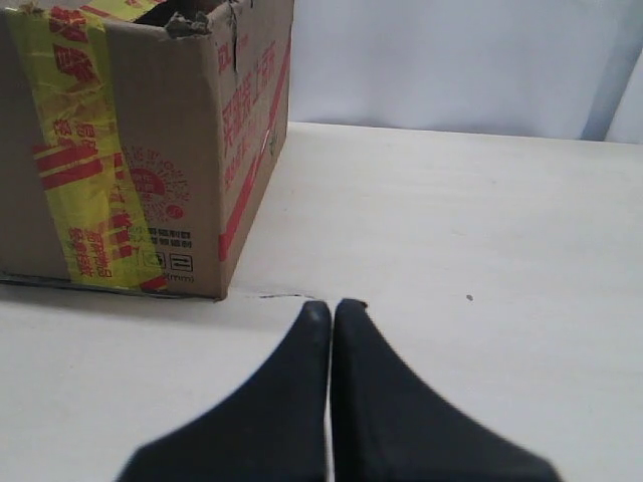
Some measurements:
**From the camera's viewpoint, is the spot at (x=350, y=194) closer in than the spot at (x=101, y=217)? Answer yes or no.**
No

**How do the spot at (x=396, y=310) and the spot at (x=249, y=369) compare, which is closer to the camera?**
spot at (x=249, y=369)

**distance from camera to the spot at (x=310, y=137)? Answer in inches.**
25.5

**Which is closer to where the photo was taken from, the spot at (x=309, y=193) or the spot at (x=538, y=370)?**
spot at (x=538, y=370)

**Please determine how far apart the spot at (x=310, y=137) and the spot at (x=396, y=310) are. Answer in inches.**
12.7

